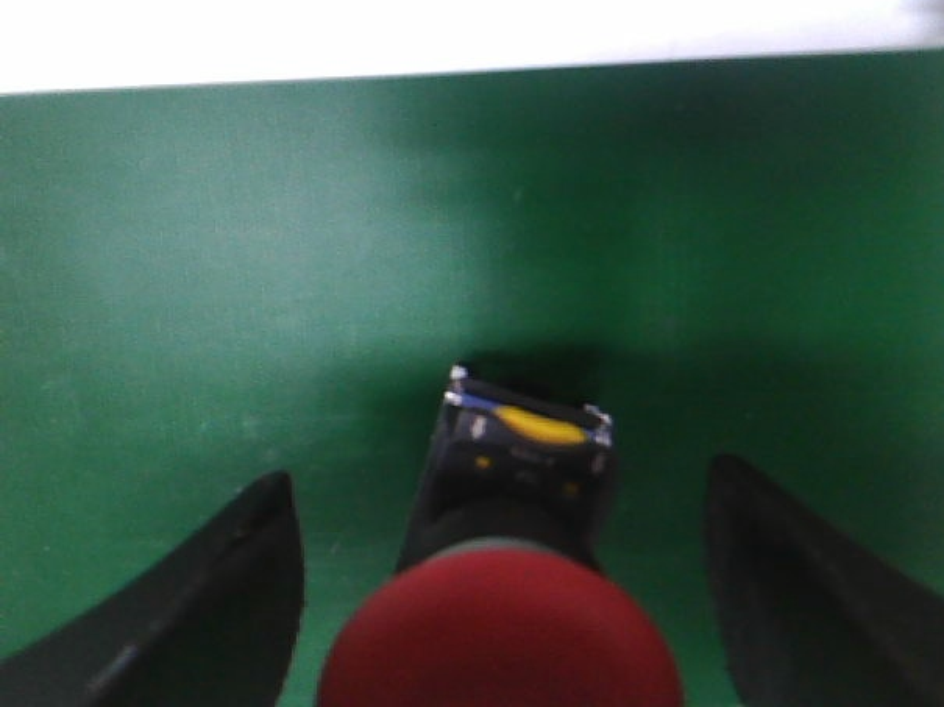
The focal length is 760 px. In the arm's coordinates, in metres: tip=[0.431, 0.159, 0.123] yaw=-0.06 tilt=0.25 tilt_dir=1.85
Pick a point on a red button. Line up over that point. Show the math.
Red button: at (504, 645)
Where the gripper would land: (509, 523)
Gap right in the picture ≈ 0.002 m
Gap up in the picture ≈ 0.002 m
Picture right, in the arm's axes = (cos(yaw), sin(yaw)) = (cos(-0.06), sin(-0.06)) = (0.998, -0.060)
Picture up, in the arm's axes = (-sin(yaw), cos(yaw)) = (0.060, 0.998)
Move = gap right × picture right + gap up × picture up = 0.002 × (0.998, -0.060) + 0.002 × (0.060, 0.998) = (0.002, 0.002) m
New position = tip + move = (0.431, 0.159) + (0.002, 0.002) = (0.433, 0.161) m
Length of the move = √(0.002² + 0.002²) = 0.003 m
Lined up before moving (within 0.02 m)? 0.003 < 0.02, so yes
